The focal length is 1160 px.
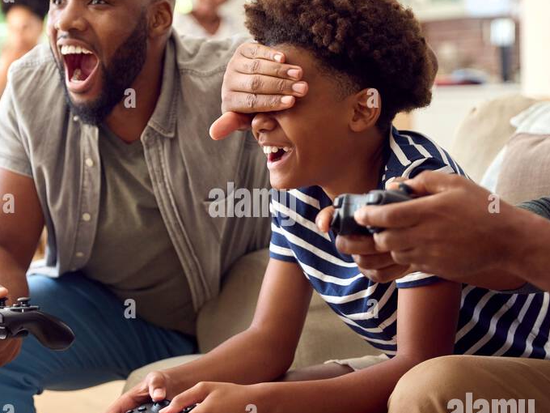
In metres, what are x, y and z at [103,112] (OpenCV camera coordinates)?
(-0.30, -0.16, 2.03)

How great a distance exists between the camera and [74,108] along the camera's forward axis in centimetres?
202

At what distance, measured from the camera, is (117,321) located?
2101 millimetres

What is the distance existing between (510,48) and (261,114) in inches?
195

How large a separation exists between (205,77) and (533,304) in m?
0.85

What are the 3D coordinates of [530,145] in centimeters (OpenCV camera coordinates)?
(41, -10, 189)

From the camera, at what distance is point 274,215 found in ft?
5.26

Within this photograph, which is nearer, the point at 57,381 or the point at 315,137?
the point at 315,137

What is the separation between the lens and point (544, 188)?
1.79m

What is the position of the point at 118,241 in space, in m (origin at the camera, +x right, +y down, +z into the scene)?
(-0.28, 0.06, 2.08)

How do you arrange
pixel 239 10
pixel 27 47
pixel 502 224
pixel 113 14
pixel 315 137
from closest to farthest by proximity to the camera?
1. pixel 502 224
2. pixel 315 137
3. pixel 113 14
4. pixel 27 47
5. pixel 239 10

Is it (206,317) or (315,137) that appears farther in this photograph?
(206,317)

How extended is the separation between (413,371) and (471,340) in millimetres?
224

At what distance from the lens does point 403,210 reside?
1.02 meters

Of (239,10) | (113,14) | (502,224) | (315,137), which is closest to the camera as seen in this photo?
(502,224)

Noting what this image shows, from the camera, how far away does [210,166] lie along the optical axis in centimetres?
206

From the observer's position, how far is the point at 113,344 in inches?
82.0

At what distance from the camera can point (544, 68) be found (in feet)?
16.1

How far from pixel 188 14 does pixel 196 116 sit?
384 cm

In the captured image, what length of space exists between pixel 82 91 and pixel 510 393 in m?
1.03

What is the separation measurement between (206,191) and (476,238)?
107cm

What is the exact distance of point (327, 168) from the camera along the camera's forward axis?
144 cm

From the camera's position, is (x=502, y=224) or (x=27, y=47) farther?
(x=27, y=47)
